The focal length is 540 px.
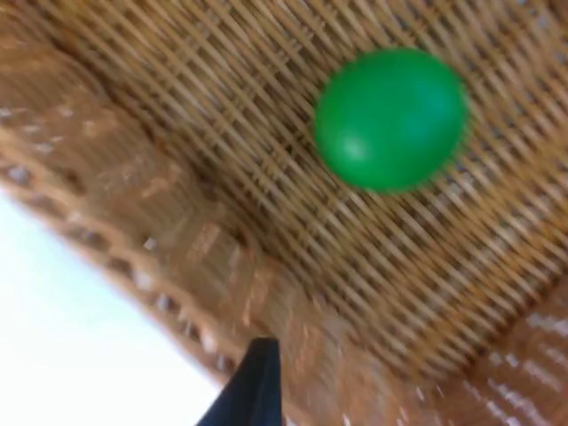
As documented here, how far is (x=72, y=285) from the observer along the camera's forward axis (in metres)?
0.22

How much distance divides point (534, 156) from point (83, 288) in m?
0.18

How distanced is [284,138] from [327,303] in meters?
0.06

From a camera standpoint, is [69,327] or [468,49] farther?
[69,327]

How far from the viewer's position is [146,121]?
197 millimetres

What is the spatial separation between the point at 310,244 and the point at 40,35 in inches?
4.75

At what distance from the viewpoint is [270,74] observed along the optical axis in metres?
0.19

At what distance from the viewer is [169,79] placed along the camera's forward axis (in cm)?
19.4

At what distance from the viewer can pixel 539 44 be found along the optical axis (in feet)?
0.63

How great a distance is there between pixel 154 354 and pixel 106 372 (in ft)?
0.07

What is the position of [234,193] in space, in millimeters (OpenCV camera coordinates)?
(-20, -11, 201)

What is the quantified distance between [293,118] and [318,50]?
25mm

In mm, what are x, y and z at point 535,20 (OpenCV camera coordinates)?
(86, -70, 190)

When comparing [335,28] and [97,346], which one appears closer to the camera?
[335,28]

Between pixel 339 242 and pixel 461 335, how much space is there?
58 millimetres

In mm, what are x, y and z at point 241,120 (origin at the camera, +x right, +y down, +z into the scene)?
(-16, -37, 196)

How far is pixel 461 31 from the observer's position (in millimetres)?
190

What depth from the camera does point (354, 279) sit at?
20.6 cm

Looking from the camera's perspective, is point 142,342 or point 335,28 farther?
point 142,342

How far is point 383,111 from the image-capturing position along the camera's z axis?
0.16m

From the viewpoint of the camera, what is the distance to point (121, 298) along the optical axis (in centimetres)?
21.7
